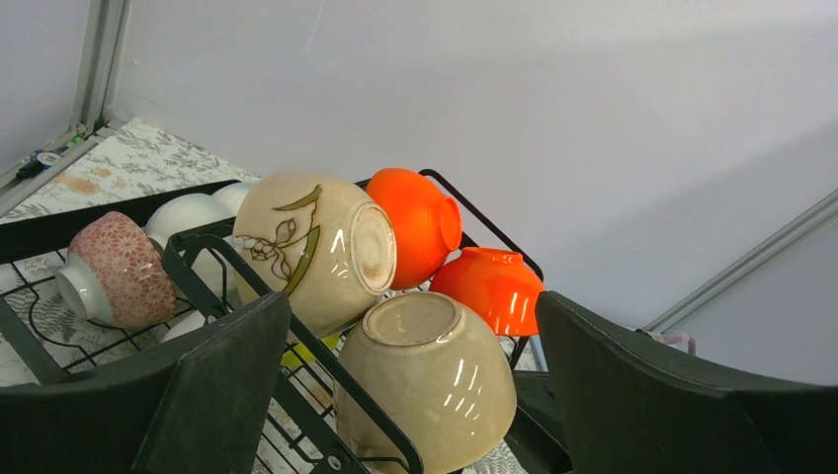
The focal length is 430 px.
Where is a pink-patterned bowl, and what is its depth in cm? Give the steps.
Location: (115, 281)
Endpoints: (84, 228), (140, 327)
Size in the image = sqrt((140 - 84)^2 + (327 - 228)^2) = 114 px
Physical size: about 9.8 cm
Depth = focal length * physical size / size in the image = 430 * 9.8 / 114 = 37.0 cm
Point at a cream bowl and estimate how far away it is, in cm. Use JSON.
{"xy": [423, 355], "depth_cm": 21.9}
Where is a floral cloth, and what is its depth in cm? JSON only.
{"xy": [143, 163], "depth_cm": 60.3}
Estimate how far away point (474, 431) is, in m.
0.218
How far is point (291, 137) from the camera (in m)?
0.689
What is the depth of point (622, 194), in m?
0.784
